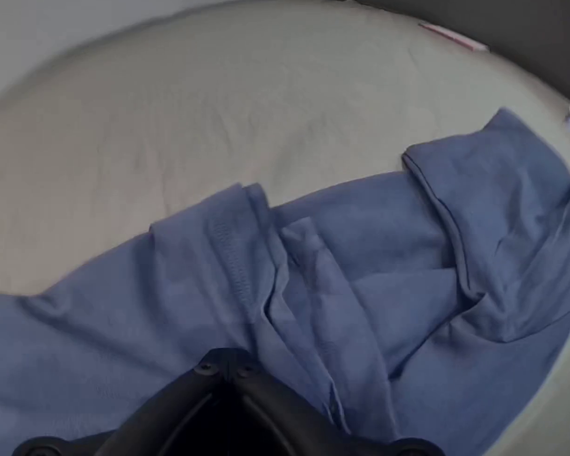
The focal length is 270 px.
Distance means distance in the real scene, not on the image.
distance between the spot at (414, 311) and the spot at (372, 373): 4.2cm
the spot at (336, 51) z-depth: 34.3cm
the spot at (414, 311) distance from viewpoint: 12.5cm
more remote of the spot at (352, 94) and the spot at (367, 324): The spot at (352, 94)
